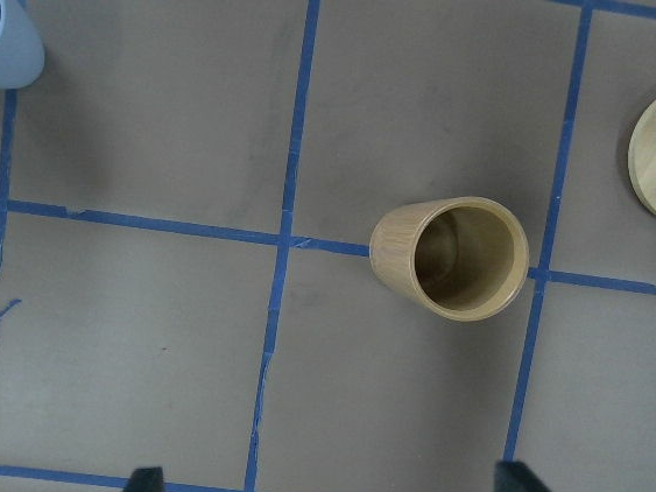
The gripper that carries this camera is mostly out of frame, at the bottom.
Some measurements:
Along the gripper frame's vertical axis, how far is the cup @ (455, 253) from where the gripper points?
Move 46 mm up.
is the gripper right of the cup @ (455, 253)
No.
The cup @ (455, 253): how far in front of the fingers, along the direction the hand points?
Looks like 316 mm.
